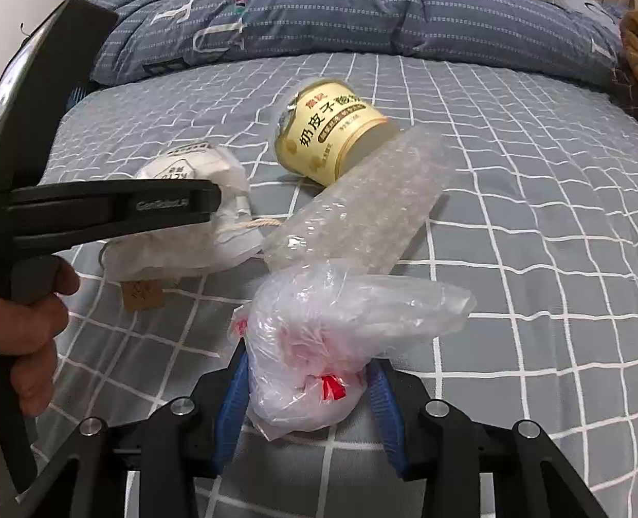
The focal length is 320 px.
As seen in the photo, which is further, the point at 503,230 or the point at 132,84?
the point at 132,84

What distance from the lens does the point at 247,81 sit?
1.711ft

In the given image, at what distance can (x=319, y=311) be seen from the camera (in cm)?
9.2

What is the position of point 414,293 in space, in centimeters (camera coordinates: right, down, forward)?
(2.8, 1.0, 9.0)

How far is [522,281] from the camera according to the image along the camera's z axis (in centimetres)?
17.6

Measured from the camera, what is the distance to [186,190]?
122 mm

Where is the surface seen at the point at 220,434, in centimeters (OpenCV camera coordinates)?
(-2.3, 4.2, 6.5)

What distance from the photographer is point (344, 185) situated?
6.59 inches

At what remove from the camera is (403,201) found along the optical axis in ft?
0.56

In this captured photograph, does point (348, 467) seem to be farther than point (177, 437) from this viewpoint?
Yes

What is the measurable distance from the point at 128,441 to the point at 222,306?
0.13 meters

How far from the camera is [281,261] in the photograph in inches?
5.73

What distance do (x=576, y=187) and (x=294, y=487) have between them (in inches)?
13.46

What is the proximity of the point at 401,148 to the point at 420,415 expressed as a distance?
0.16m

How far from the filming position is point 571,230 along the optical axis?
20.1 centimetres

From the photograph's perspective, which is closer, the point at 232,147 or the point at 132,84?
the point at 232,147

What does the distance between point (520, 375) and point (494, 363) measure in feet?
0.06

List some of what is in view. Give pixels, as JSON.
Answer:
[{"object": "crumpled clear plastic bag", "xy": [330, 340]}]
